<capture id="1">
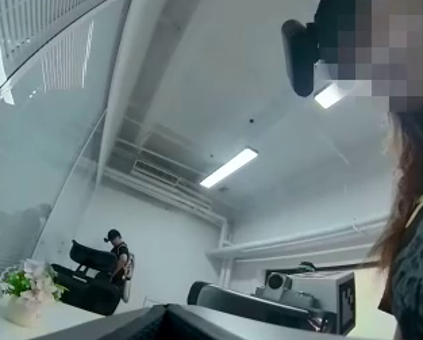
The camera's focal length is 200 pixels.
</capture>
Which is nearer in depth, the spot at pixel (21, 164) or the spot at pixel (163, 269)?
the spot at pixel (21, 164)
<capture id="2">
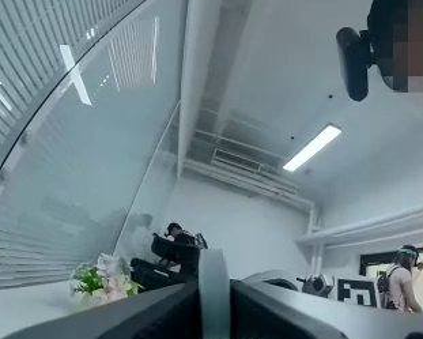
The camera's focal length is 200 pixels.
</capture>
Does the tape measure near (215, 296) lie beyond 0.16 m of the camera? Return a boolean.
false
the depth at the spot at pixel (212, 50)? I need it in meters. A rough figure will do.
~2.4 m
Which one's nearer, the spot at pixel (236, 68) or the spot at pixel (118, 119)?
the spot at pixel (118, 119)
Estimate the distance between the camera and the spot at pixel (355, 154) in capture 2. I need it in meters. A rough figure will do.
~3.0 m
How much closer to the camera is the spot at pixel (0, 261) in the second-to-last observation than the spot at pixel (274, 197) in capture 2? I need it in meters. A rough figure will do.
3.3 m
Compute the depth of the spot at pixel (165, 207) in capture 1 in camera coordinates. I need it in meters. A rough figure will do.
~3.9 m
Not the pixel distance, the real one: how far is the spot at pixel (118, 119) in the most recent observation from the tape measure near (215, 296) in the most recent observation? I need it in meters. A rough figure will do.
~0.9 m
